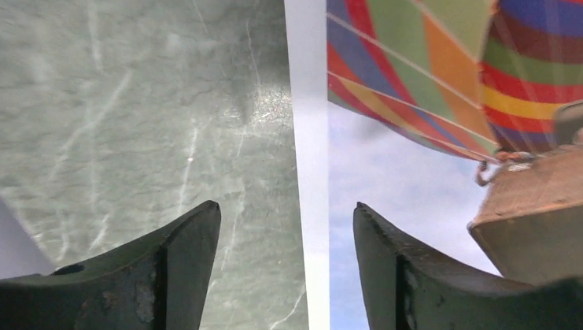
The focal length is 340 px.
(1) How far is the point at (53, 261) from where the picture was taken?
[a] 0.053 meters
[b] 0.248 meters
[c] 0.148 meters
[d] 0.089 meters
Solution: [b] 0.248 meters
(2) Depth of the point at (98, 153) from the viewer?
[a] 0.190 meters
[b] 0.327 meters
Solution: [a] 0.190 meters
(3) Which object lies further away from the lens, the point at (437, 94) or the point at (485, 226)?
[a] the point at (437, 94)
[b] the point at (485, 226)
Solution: [b] the point at (485, 226)
